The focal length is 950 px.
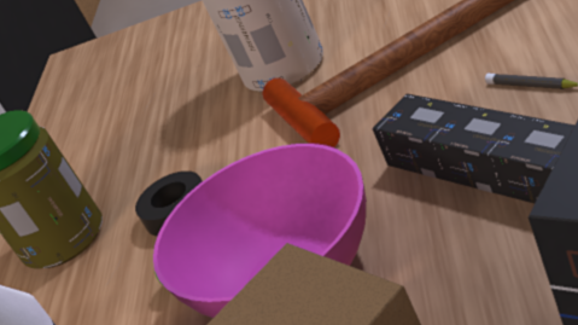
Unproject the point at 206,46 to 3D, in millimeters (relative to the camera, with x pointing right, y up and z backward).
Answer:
(-88, 125, -1039)

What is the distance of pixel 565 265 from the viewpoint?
1.354 feet

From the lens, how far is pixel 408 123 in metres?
0.71

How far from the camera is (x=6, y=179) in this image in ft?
2.48

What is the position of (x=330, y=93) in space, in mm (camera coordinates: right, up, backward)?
(36, 59, -823)

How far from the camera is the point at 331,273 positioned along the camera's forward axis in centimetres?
53.7

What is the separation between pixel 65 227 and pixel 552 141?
1.314 ft

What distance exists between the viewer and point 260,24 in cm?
85.6

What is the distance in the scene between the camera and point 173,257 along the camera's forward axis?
68.4cm

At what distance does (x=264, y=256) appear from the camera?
710 mm

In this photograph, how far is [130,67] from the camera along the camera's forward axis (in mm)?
1071
